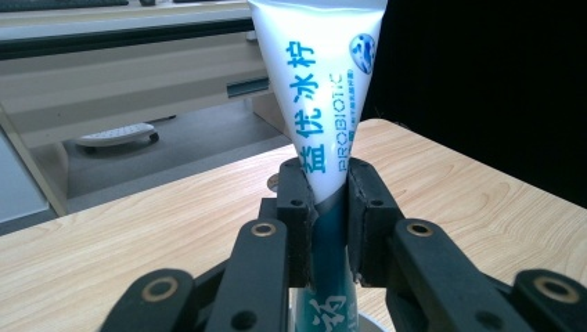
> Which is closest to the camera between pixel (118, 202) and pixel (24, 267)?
Pixel (24, 267).
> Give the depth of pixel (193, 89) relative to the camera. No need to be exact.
129cm.
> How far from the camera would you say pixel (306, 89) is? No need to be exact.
8cm.
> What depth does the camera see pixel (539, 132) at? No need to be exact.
76cm.
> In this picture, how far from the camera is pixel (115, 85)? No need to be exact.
114cm.
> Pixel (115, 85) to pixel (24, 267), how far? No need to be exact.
103cm.
